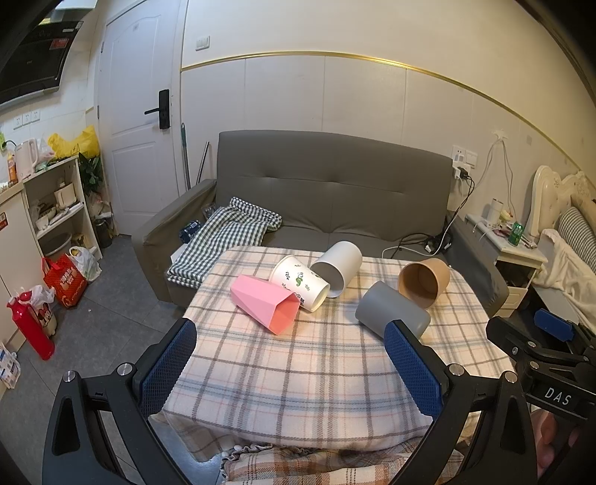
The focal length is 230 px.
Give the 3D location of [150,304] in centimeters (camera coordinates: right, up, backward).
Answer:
(-71.6, -25.4, -100.8)

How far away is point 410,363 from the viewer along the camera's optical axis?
7.8cm

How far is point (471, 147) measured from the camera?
81.7 cm

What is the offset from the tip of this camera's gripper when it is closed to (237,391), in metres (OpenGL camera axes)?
(-0.063, -0.132, -0.110)

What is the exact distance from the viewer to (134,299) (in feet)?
3.376

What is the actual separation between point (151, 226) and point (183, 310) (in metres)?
0.444

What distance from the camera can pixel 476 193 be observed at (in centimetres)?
93.8

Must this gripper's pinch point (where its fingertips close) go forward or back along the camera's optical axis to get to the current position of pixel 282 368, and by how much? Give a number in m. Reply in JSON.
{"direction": "forward", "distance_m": 0.145}

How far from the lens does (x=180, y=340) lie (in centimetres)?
8.7

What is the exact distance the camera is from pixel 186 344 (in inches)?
3.63

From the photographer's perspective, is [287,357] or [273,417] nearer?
[273,417]

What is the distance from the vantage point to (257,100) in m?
0.942

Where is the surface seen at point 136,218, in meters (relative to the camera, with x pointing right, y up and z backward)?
(-1.193, 0.289, -1.484)

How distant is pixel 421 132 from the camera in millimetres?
866

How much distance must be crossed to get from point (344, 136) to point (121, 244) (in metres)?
1.775

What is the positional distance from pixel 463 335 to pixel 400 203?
76.8 cm

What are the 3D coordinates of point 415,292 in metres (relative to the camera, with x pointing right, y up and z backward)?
(0.249, -0.073, -0.402)

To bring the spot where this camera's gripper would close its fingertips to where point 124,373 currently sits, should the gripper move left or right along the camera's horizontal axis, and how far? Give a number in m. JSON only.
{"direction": "left", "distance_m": 0.059}

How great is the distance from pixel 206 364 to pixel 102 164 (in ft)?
6.171

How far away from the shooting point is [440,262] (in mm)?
368

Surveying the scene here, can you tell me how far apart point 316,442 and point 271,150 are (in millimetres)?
1048

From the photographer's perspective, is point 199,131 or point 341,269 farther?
point 199,131

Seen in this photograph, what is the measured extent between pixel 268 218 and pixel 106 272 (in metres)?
1.197

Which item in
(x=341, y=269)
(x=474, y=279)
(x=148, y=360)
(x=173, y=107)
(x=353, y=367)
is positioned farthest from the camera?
(x=173, y=107)

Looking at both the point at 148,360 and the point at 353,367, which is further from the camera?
the point at 353,367

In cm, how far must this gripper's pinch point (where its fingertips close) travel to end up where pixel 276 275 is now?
23.0

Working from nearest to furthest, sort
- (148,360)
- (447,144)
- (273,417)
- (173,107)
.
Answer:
(148,360) < (273,417) < (447,144) < (173,107)
